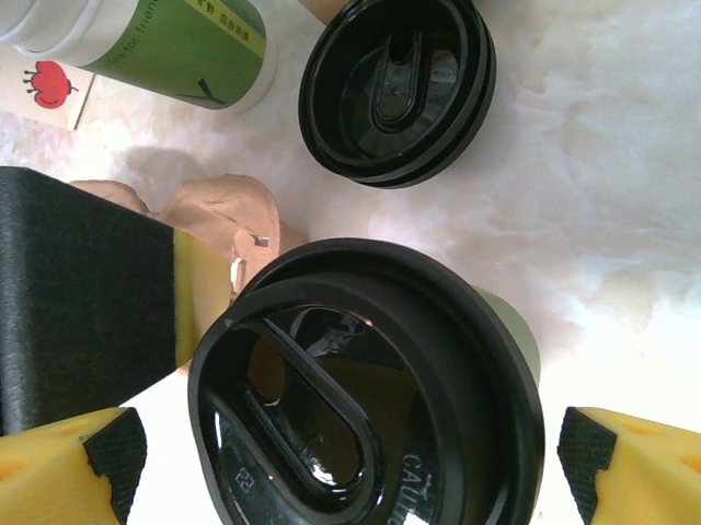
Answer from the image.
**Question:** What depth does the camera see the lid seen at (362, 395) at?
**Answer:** The z-distance from the camera to the lid seen at (362, 395) is 9.5 cm.

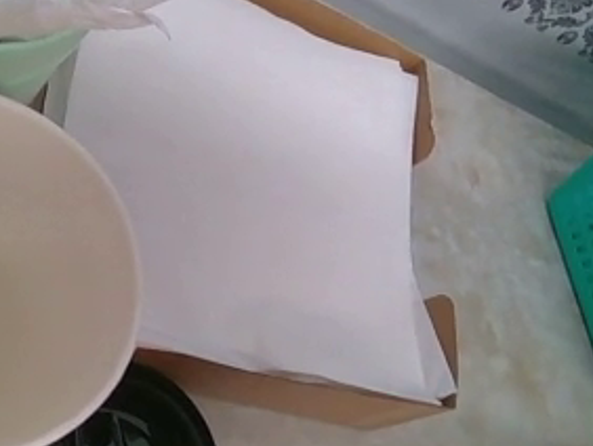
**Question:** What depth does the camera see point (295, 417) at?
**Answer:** The z-distance from the camera to point (295, 417) is 41.2 cm.

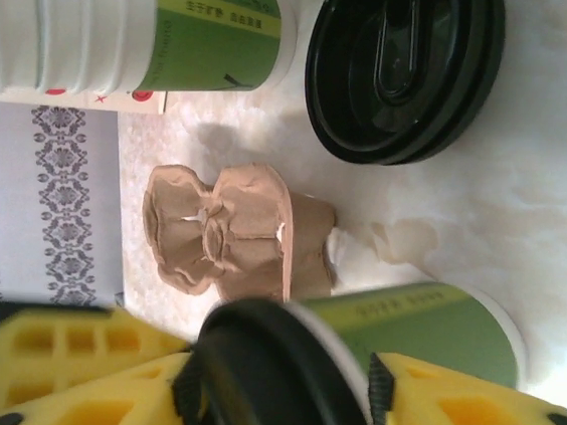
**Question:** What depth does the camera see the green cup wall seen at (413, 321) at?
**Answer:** The z-distance from the camera to the green cup wall seen at (413, 321) is 12.7 cm.

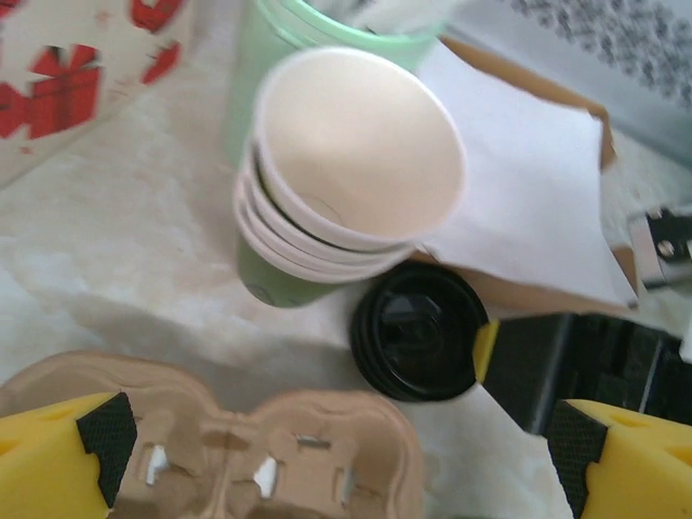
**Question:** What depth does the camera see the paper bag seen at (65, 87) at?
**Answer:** The z-distance from the camera to the paper bag seen at (65, 87) is 24.3 cm.

